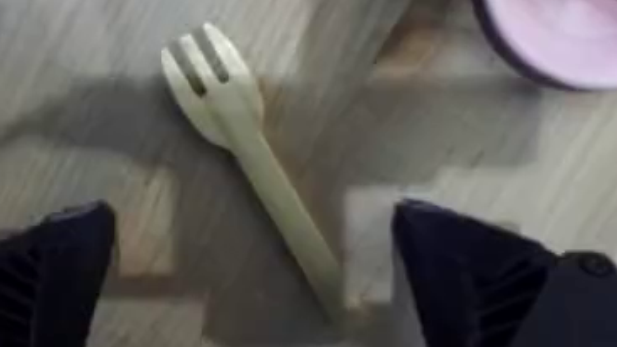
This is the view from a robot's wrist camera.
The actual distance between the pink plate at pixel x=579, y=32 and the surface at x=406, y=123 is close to 0.058 m.
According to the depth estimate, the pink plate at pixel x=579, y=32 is 0.197 m from the camera.
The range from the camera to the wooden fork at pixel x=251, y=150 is 0.200 m.
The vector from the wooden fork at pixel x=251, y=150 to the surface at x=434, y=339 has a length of 0.080 m.
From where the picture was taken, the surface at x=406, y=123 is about 0.206 m away.
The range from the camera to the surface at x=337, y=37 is 0.199 m.
